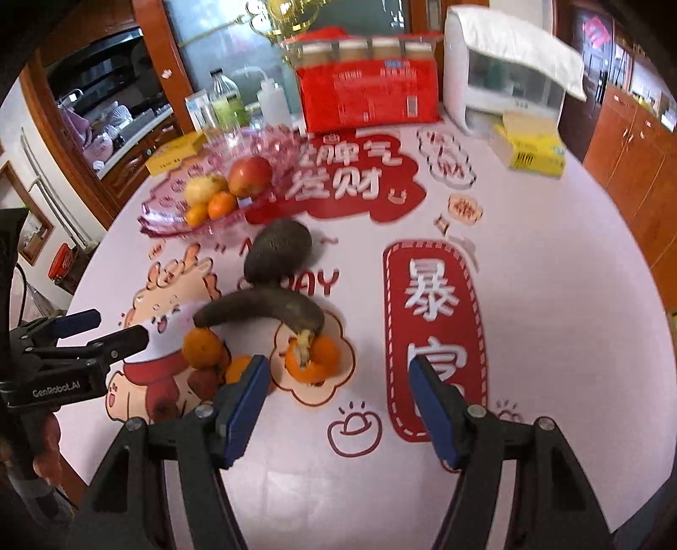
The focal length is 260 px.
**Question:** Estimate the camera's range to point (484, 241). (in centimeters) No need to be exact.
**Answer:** ~27 centimeters

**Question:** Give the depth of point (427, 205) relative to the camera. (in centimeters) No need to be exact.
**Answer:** ~31 centimeters

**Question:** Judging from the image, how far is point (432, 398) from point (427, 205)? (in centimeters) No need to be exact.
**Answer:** ~29 centimeters

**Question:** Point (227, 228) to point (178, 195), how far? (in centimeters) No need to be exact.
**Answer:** ~14 centimeters

